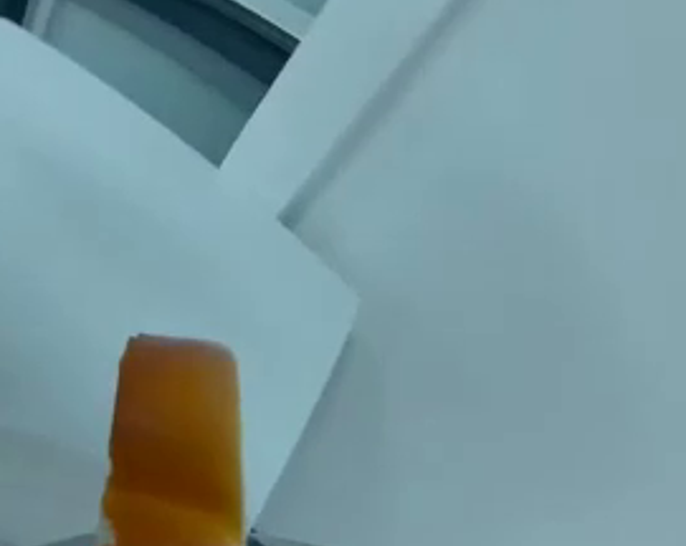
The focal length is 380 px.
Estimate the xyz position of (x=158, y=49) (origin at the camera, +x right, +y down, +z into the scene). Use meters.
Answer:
(-0.377, -0.545, 0.789)

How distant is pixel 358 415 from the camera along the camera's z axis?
2.105 ft

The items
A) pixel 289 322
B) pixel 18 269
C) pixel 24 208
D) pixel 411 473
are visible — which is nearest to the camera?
pixel 18 269

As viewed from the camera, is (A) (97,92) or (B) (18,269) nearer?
(B) (18,269)

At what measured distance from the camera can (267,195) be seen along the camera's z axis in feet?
1.717

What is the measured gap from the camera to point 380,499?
685mm

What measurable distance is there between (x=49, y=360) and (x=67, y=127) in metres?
0.313

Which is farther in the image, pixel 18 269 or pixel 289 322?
pixel 289 322

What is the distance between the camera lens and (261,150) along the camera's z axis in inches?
19.84

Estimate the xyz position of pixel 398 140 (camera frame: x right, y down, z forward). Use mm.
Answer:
(74, -164, 507)

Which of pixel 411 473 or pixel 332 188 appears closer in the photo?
pixel 332 188

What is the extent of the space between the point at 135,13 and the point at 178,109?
0.265 m

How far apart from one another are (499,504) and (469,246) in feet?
1.475

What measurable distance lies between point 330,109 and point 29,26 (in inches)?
40.79

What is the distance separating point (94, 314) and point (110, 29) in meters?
0.945

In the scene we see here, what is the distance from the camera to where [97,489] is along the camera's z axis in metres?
0.133

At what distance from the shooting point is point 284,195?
1.711ft

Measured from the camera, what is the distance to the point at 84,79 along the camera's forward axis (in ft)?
1.526

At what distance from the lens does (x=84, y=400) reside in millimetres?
165

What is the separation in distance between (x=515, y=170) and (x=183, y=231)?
394mm

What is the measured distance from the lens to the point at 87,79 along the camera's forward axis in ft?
1.545

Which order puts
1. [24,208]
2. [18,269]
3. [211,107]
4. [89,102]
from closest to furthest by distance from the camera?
[18,269]
[24,208]
[89,102]
[211,107]

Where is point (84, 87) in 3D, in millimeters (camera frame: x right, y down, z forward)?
(-333, -287, 447)
